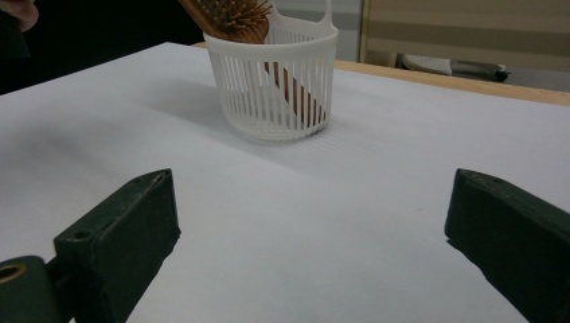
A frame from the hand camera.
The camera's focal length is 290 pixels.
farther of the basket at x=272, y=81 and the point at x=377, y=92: point at x=377, y=92
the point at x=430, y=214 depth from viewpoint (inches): 8.1
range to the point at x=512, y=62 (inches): 45.2
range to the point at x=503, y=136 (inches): 10.9
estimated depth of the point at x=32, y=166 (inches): 11.4
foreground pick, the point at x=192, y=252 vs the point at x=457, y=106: point at x=192, y=252
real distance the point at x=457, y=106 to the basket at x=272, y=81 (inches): 8.6
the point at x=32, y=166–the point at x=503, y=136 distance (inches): 18.2
